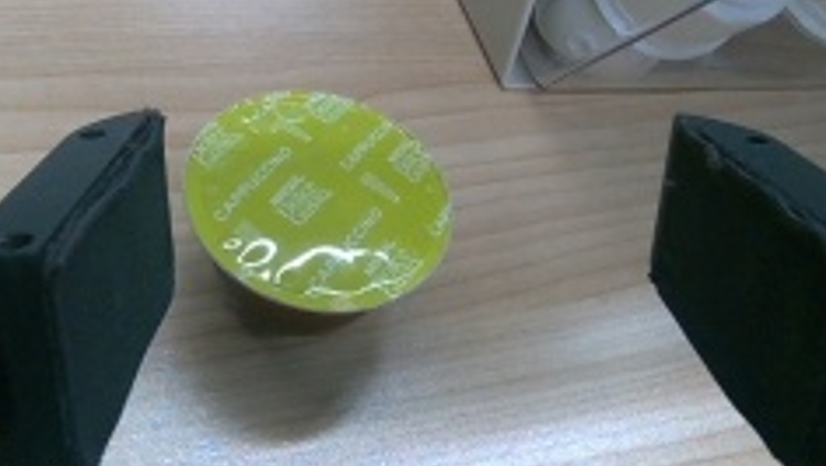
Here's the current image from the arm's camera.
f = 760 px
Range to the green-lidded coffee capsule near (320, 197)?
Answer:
Roughly 14.7cm from the viewpoint.
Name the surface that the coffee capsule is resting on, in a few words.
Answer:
a wooden tabletop
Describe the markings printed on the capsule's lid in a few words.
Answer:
repeated white lettering
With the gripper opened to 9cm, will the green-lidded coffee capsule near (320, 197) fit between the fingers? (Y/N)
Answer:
Y
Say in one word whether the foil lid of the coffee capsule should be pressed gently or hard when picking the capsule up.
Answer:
gently
